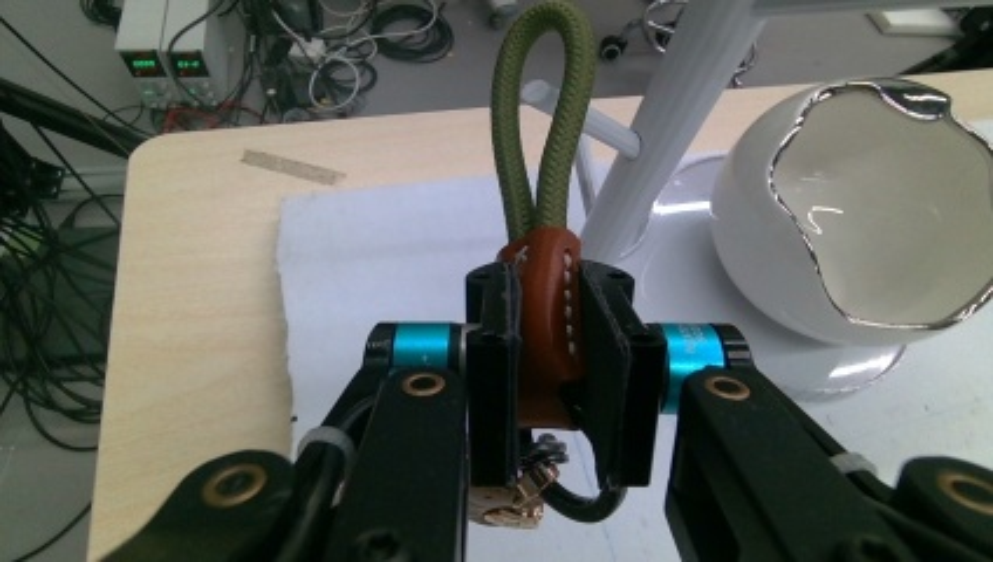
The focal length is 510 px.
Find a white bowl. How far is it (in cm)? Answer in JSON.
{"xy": [853, 202], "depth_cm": 29.2}
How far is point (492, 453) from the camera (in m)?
0.08
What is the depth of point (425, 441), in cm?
6.0
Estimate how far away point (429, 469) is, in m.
0.06
